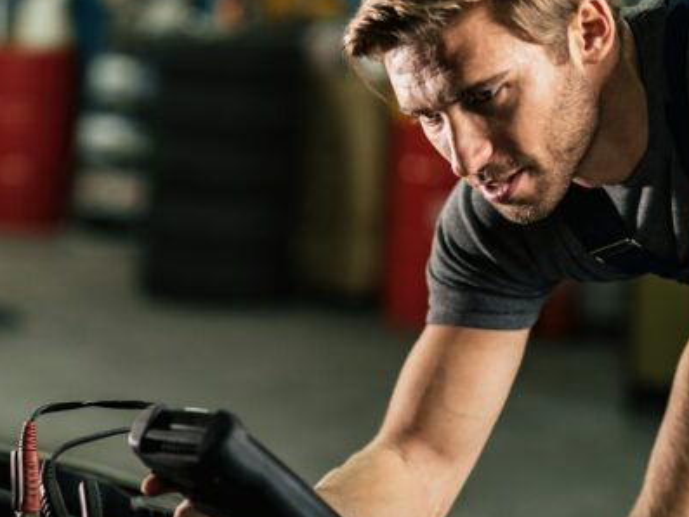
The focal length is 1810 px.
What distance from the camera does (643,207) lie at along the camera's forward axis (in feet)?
6.34

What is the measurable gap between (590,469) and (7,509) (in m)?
3.22

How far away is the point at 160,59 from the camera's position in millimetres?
7084

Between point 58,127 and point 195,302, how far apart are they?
2250 millimetres

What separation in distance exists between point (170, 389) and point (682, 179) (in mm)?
3917

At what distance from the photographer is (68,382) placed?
580 cm

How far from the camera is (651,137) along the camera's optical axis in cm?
189

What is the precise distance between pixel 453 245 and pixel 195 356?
4.23m

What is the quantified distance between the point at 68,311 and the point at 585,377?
212 cm

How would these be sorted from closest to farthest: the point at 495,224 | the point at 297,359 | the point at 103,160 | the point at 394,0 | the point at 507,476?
the point at 394,0 < the point at 495,224 < the point at 507,476 < the point at 297,359 < the point at 103,160

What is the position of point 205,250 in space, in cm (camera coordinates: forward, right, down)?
(715, -55, -3)

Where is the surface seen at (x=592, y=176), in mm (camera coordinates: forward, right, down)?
(1917, 260, -86)

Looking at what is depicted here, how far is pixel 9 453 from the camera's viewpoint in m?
2.08

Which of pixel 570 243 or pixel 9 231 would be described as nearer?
pixel 570 243

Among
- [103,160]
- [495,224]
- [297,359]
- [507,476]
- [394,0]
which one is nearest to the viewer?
[394,0]

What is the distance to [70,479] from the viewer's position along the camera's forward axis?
1.98 meters

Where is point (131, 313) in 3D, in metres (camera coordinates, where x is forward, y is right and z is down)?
(7.04, -0.83, 0.21)

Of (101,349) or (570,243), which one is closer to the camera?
(570,243)

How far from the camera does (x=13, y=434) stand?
5.11m

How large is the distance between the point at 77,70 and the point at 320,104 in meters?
2.47

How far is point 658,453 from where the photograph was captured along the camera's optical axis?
1.66 metres

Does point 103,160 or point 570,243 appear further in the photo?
point 103,160

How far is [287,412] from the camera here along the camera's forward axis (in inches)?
213
